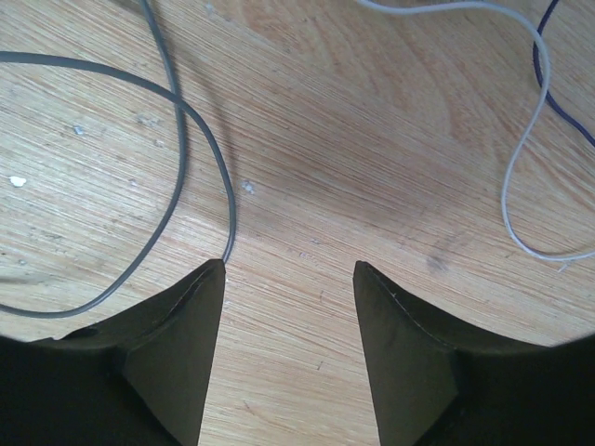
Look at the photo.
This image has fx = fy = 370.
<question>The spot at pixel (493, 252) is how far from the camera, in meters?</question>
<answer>Somewhere near 0.186 m.</answer>
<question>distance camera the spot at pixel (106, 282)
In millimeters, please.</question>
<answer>The depth is 172 mm.</answer>
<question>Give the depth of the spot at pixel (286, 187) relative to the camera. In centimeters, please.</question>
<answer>Close to 15.8 cm.</answer>
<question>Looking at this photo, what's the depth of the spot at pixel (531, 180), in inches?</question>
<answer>I'd say 6.6 in.</answer>
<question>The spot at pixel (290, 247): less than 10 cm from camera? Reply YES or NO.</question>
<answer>NO</answer>
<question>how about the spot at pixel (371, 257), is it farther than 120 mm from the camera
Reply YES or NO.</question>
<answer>YES</answer>
